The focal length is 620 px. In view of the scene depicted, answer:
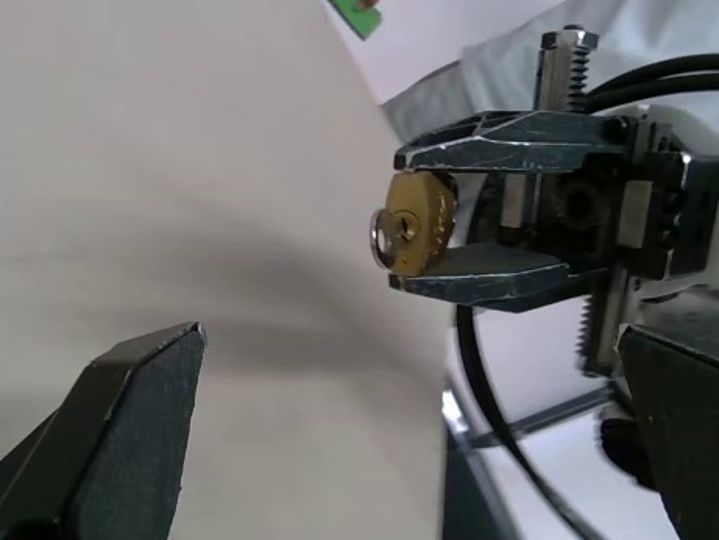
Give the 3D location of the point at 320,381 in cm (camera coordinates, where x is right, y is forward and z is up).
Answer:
(-1.6, 24.7, -4.5)

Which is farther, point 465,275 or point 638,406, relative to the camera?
point 465,275

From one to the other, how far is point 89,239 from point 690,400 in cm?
15.4

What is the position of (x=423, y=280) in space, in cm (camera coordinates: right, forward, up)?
(1.5, 14.2, -0.2)

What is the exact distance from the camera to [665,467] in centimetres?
8.7

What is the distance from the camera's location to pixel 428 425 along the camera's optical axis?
32.5 centimetres

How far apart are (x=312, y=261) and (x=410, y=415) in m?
0.093

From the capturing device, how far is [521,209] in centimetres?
17.1

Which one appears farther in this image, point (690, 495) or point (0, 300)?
point (0, 300)

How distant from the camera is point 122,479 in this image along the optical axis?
0.223 feet

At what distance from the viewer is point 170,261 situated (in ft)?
0.659

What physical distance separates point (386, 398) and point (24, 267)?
18.4cm

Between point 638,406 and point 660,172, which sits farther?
point 660,172

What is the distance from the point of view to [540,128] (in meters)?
0.146

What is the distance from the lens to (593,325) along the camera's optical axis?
175 millimetres

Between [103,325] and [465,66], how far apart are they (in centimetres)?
84.6

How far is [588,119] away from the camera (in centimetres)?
15.4

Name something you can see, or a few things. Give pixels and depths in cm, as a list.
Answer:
- padlock [417, 219]: 13.8 cm
